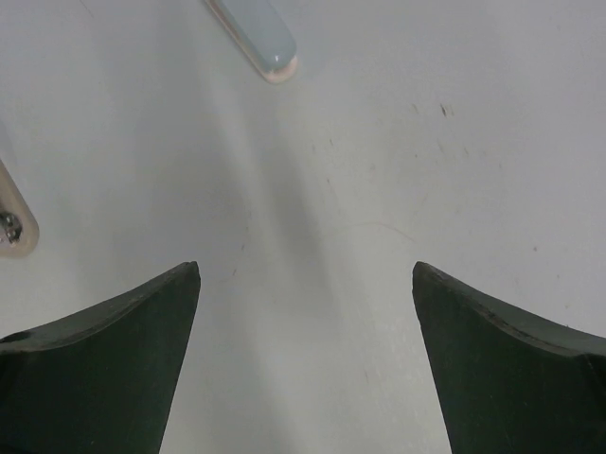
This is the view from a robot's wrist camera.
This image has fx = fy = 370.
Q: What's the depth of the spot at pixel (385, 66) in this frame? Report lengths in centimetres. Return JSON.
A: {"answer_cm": 32}
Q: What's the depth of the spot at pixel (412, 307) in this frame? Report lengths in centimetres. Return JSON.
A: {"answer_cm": 29}
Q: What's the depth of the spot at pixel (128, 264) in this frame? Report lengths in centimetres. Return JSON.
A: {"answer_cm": 29}
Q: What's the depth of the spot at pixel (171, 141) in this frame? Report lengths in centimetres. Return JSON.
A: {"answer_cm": 31}
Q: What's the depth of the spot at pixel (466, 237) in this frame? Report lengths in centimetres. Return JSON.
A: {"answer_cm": 30}
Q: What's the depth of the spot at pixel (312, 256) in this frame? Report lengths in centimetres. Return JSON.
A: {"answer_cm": 30}
